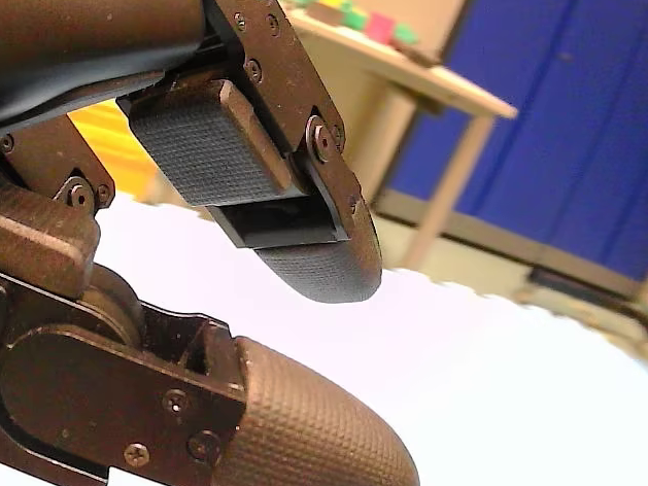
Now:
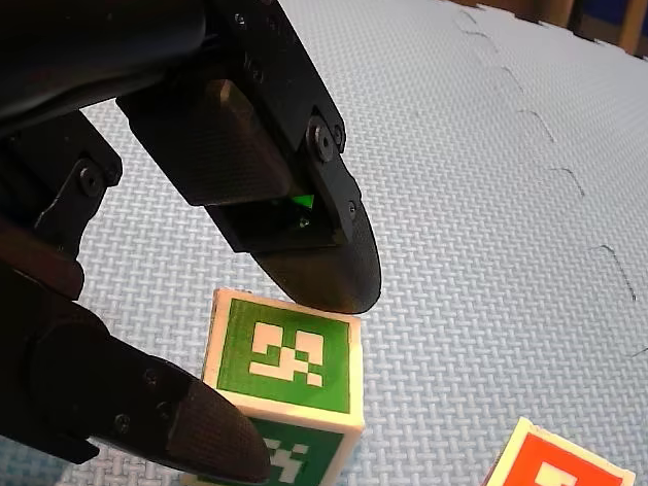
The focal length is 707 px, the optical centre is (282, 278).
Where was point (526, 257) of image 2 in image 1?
out of view
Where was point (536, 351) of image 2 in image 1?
out of view
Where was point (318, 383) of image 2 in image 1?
out of view
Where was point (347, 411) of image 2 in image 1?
out of view
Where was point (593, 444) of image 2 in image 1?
out of view
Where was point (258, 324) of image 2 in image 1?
out of view
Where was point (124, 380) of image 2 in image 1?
on the gripper
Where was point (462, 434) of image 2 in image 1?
out of view
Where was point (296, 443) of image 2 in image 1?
out of view
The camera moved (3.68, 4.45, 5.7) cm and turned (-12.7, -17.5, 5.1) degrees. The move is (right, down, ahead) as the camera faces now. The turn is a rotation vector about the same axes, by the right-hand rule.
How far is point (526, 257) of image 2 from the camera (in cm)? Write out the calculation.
In image 1: out of view, so can't triangulate
Depth ≈ 23.8 cm
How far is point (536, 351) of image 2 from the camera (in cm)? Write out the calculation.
In image 1: out of view, so can't triangulate
Depth ≈ 20.4 cm
